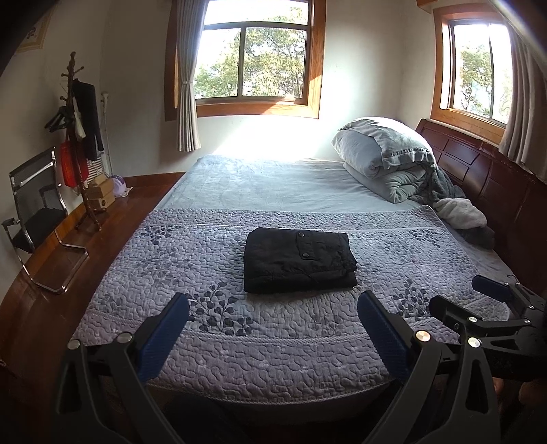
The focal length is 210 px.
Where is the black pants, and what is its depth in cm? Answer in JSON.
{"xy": [299, 260], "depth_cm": 56.3}
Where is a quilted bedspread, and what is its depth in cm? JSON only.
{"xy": [274, 342], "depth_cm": 43.9}
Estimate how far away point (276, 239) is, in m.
0.652
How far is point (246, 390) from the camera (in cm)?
33.8
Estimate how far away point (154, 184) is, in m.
2.262
